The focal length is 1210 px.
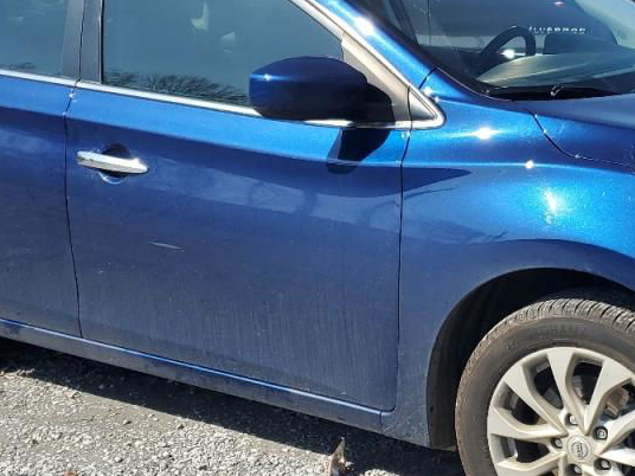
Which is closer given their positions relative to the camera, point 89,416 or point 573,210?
point 573,210

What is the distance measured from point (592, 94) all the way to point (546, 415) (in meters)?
0.94

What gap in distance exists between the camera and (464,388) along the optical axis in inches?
127

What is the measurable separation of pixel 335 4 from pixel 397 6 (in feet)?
0.71

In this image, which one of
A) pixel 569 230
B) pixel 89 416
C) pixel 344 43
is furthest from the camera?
pixel 89 416

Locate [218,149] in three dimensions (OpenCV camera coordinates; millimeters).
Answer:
(-289, -260, 3608)

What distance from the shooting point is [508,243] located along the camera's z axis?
3040 mm

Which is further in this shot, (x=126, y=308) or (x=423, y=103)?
(x=126, y=308)

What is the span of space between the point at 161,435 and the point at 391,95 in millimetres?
1594

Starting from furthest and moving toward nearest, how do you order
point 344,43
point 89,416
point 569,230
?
point 89,416 > point 344,43 > point 569,230

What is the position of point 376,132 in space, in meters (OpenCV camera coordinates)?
(0.16, -0.29, 3.33)

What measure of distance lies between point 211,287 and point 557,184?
46.6 inches

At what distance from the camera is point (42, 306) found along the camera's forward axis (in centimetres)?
422

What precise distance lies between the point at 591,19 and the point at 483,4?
17.1 inches

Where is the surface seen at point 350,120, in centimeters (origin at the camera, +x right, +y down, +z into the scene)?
(9, -32, 332)

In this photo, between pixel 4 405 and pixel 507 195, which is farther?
pixel 4 405

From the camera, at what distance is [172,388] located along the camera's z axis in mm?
4673

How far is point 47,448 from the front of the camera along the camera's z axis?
4208 millimetres

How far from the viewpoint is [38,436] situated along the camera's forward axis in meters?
4.31

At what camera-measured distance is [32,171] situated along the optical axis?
161 inches

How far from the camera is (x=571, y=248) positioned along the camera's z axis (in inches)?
115

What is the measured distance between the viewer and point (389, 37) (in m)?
3.43

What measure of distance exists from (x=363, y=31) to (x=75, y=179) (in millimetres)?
1117
